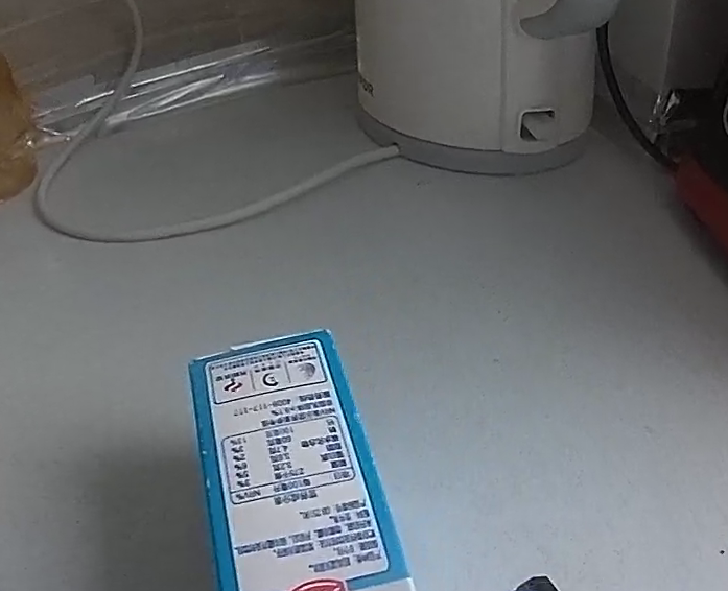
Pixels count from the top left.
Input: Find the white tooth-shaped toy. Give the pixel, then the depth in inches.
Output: The camera can't see the white tooth-shaped toy from here.
Input: Give the depth of the spot at pixel (266,128) relative to the camera.
Output: about 16.0 inches
Input: Of the spot at pixel (247,473) and the spot at pixel (51,102), which lies nearer to the camera?
Output: the spot at pixel (247,473)
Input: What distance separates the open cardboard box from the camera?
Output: The camera can't see the open cardboard box from here.
